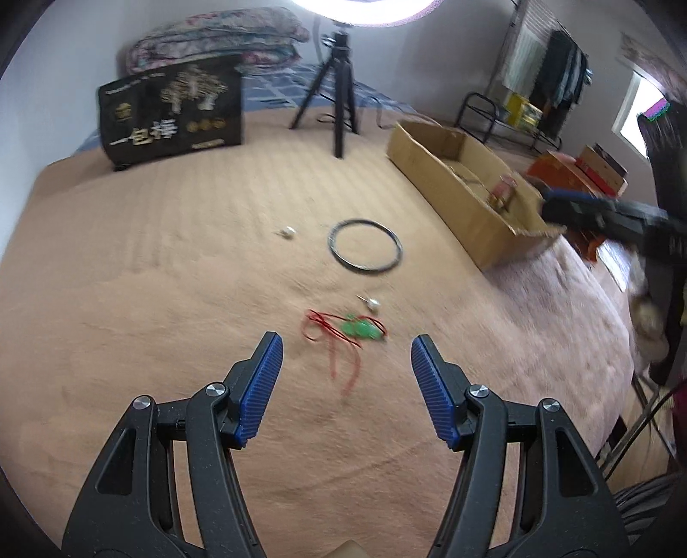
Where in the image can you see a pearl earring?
[372,304]

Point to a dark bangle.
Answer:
(365, 245)

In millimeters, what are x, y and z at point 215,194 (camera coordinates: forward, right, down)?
(270, -147, -88)

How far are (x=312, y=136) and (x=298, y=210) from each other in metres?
0.21

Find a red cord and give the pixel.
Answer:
(328, 327)

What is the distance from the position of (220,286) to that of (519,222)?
411mm

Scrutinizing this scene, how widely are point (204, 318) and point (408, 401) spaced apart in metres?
0.16

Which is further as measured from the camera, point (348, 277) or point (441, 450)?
point (348, 277)

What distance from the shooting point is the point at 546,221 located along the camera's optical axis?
0.12m

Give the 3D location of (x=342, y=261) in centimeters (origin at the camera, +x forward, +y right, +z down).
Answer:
(23.6, -0.1, -0.8)

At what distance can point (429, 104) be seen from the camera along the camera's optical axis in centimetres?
175.1

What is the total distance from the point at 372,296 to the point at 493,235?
138 millimetres

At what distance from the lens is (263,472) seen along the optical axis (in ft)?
0.40

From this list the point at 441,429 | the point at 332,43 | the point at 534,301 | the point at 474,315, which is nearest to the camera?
the point at 441,429

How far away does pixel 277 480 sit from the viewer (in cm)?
11.9

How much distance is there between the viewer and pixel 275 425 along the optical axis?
0.14 m

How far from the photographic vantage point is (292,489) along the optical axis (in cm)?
11.7

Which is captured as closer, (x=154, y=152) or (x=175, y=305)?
(x=175, y=305)

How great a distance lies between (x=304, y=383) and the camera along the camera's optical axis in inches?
6.45

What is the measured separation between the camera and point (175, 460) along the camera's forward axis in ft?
0.36
